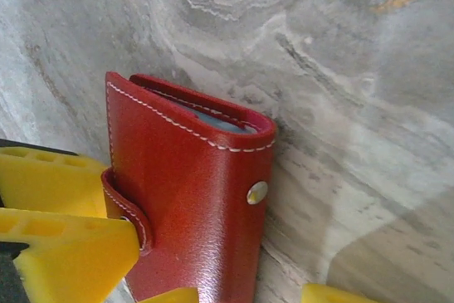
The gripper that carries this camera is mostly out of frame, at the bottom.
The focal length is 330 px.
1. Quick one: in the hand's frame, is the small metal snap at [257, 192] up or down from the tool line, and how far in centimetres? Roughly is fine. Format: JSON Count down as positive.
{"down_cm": -3}
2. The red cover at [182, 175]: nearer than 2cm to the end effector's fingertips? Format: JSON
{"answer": false}
